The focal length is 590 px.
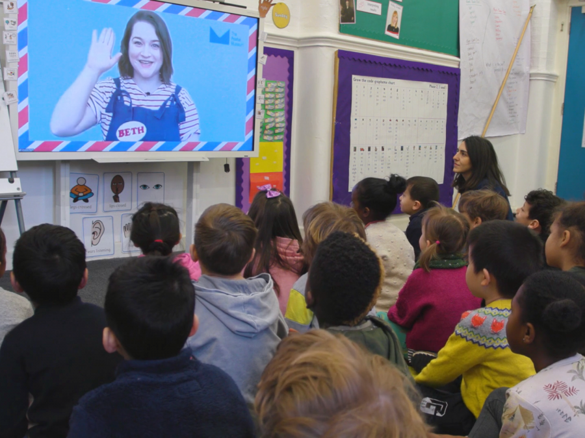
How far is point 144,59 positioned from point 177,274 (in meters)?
2.63

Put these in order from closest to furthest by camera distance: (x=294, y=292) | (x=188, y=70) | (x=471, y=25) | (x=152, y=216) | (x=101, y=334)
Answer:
(x=101, y=334), (x=294, y=292), (x=152, y=216), (x=188, y=70), (x=471, y=25)

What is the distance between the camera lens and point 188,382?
940 mm

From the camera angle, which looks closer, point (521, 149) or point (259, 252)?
point (259, 252)

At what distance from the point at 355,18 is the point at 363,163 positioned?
1.05m

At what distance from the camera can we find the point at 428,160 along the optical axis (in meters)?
4.96

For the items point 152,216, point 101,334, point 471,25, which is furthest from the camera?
point 471,25

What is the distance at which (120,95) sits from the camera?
334 centimetres

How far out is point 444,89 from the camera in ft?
16.3

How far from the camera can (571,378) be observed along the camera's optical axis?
1.10m

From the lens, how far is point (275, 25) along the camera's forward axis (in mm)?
4017

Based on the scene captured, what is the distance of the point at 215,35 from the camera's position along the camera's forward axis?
364 cm

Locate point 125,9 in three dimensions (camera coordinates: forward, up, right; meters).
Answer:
(3.28, 1.15, -0.91)

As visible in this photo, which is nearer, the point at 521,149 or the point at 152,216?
the point at 152,216

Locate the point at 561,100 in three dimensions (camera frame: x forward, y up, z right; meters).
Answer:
(5.65, 1.17, 2.66)

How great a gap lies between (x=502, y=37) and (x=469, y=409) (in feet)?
15.0

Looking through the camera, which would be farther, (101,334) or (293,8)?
(293,8)

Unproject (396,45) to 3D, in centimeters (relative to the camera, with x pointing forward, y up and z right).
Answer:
(456, 136, 81)

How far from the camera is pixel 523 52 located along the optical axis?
5493mm

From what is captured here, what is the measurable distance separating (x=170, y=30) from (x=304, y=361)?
3.06 m

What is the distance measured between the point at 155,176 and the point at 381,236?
1.97 meters

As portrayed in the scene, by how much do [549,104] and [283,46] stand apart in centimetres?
305

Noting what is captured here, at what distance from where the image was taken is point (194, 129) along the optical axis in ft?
11.9
